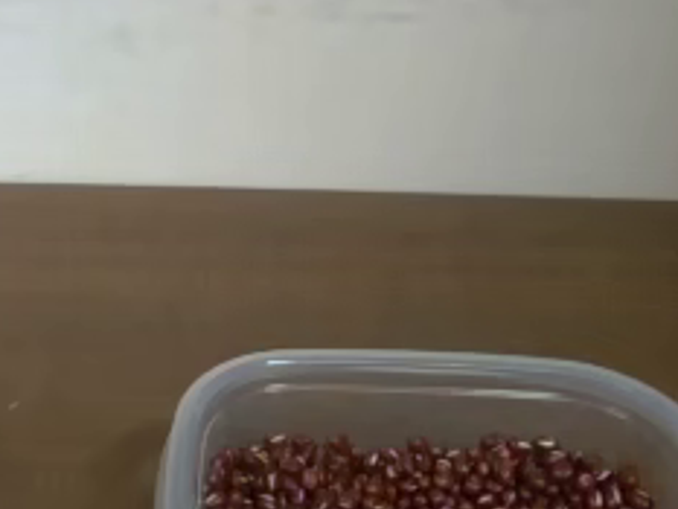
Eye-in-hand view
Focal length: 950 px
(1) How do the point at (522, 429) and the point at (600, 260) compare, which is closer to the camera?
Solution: point at (522, 429)
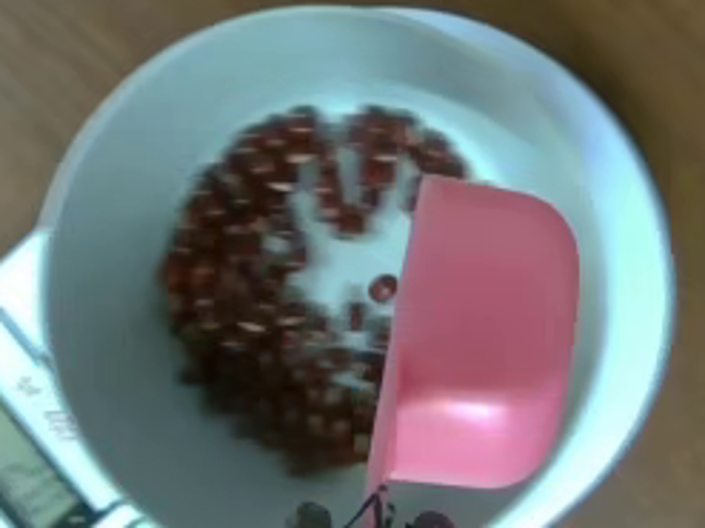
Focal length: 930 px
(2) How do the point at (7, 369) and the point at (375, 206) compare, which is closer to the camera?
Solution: point at (375, 206)
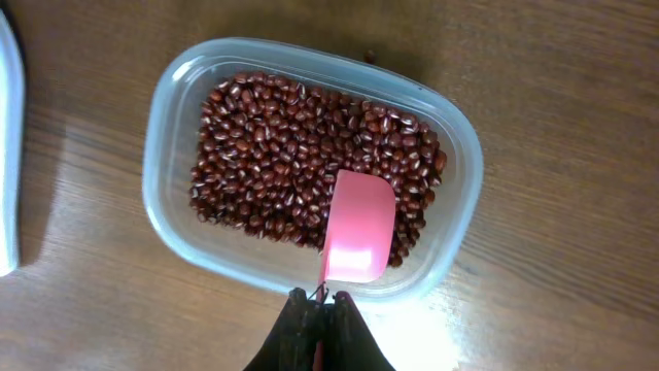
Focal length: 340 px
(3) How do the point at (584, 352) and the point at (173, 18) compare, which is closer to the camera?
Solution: point at (173, 18)
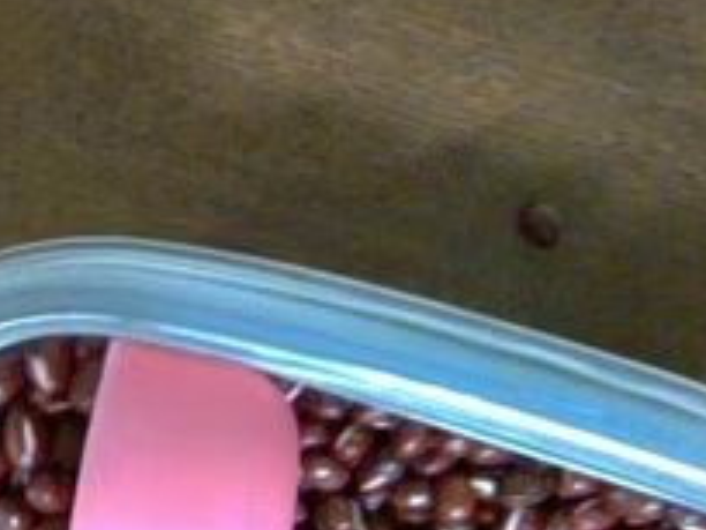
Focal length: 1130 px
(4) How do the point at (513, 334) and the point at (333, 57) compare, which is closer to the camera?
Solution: point at (513, 334)
